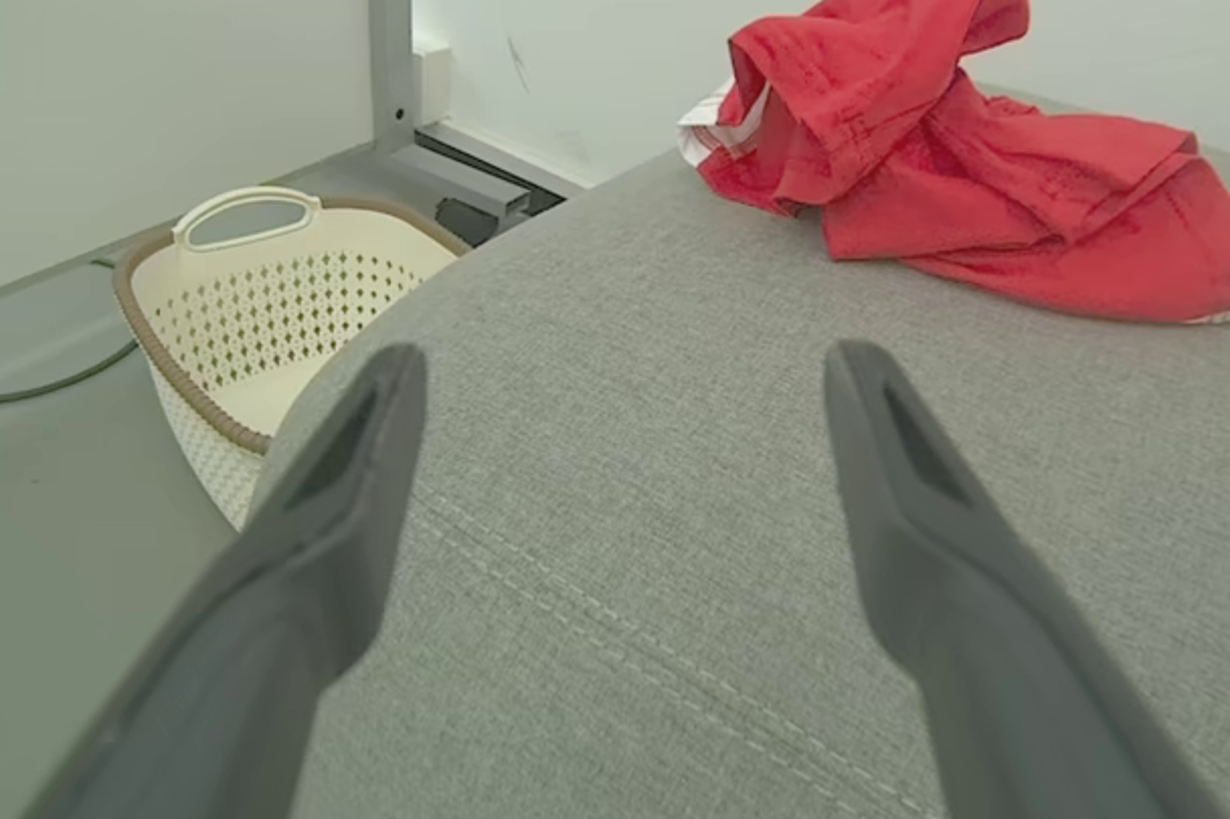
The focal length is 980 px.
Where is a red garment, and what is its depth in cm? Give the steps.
Pixel: (1057, 207)
Endpoints: (733, 62), (1214, 174)
Span in pixels = sqrt((1214 - 733)^2 + (174 - 62)^2) = 494 px
Real span ≈ 18.0 cm
Distance from the camera = focal length * real span / span in pixels = 980 * 18.0 / 494 = 35.7 cm
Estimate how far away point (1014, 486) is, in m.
0.28
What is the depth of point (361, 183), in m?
1.06
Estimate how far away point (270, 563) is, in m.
0.08
